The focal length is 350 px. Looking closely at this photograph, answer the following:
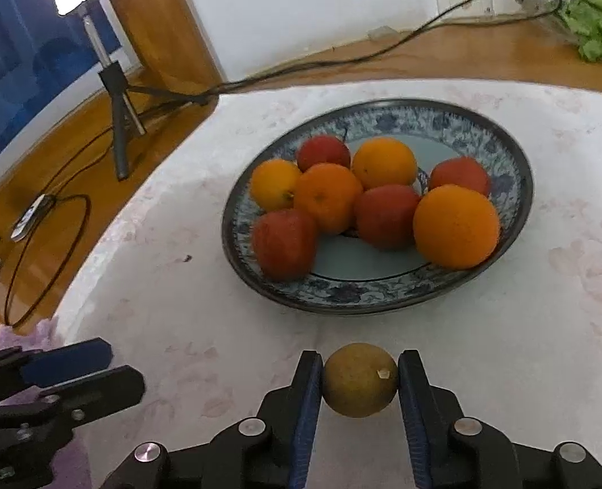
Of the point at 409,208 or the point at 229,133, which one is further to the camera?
the point at 229,133

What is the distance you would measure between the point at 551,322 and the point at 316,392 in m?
0.101

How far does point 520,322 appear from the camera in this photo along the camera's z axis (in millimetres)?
123

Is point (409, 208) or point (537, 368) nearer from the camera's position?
point (537, 368)

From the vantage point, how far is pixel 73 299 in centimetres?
25.8

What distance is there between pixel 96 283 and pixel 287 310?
0.186 metres

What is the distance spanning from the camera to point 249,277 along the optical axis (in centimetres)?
16.8

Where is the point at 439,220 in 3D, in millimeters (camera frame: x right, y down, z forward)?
(53, -10, 127)

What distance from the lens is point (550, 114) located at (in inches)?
8.03

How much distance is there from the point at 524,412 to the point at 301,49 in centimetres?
50.7

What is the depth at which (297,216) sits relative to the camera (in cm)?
15.8

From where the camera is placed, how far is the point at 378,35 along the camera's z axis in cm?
42.8

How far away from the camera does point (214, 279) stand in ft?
0.667

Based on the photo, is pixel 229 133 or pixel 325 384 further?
pixel 229 133

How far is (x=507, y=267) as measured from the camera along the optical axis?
14.1cm

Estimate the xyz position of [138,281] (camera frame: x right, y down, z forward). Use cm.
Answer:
(-11.8, 2.4, 23.2)

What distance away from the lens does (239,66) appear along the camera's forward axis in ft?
1.531

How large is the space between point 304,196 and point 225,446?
12.5 centimetres

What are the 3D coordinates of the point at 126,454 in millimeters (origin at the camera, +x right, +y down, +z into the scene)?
(-100, 107, 147)

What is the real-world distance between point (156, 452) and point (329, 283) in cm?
11.2

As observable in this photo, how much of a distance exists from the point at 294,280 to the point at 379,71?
0.951 ft

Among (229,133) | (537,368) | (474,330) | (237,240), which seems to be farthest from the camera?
(229,133)

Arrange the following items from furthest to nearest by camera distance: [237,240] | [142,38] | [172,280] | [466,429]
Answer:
[142,38], [172,280], [237,240], [466,429]
